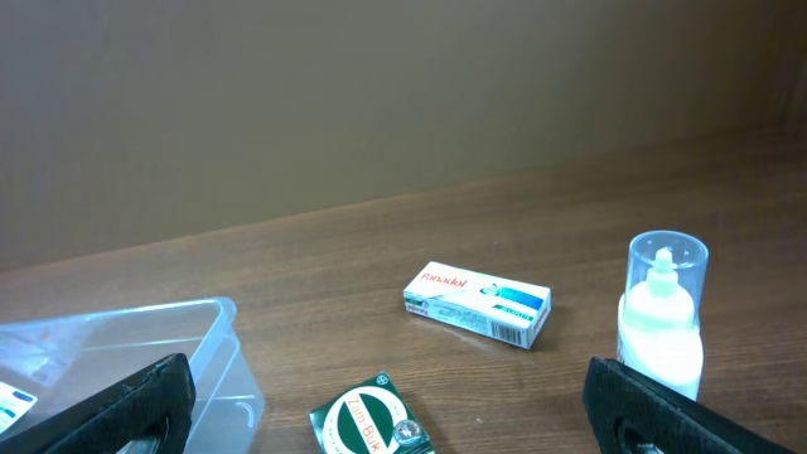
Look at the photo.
[request] From the gripper's fingertips, which is farther away: the container at pixel (68, 355) or the green Zam-Buk box at pixel (366, 424)?
[reply] The container
[request] The container at pixel (68, 355): which way does the small white bottle have to move to get there, right or left?
[reply] Left
[request] Take the green Zam-Buk box at pixel (366, 424) as the reference point: in the frame, is the small white bottle up or down from it?
[reply] Up
